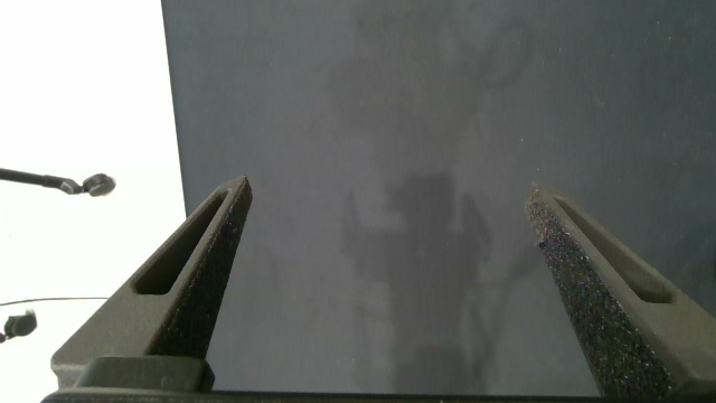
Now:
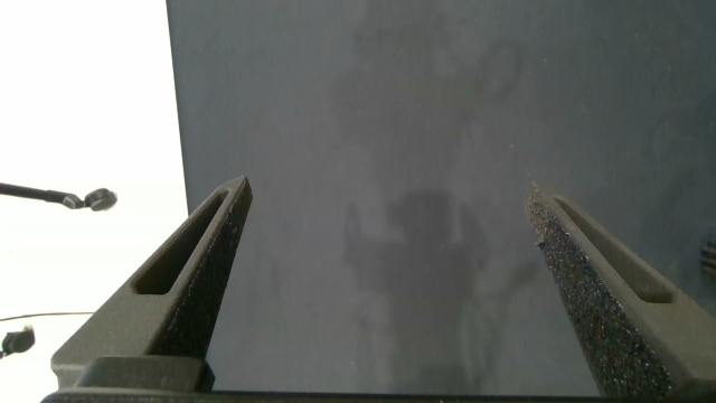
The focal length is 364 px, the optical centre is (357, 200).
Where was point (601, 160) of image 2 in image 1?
[614, 156]
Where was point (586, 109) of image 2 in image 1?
[601, 101]
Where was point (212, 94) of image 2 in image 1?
[208, 82]
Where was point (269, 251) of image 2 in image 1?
[268, 245]
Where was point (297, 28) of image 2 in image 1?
[297, 12]
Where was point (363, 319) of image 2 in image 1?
[364, 315]
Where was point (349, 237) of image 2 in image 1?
[351, 232]
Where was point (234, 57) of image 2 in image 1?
[231, 43]
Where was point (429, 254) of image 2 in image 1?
[432, 250]
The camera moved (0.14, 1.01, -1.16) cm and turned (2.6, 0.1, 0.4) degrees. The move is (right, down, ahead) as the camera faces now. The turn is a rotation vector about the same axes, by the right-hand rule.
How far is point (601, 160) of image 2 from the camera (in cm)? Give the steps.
In image 1: (614, 156)
Lens distortion: small
Without the rotation = (614, 156) rotated by (-2.6, -0.1, -0.4) degrees = (612, 171)
Disparity in x = 612 − 601 = 11 px
Pixels from centre = 612 − 357 = 255 px
Depth = (focal length × move right − pixels from centre × move ahead) ÷ disparity = (364 × 0.14 − 255 × (-1.16)) ÷ 11 = (50.96 − (-295.8)) ÷ 11 = 346.76 ÷ 11 = 31.5 cm
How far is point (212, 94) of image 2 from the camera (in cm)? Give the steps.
In image 1: (208, 82)
Lens distortion: small
Without the rotation = (208, 82) rotated by (-2.6, -0.1, -0.4) degrees = (209, 101)
Disparity in y = 101 − 94 = 7 px, too small to triangulate
Depth by eye ≈ 37.2 cm
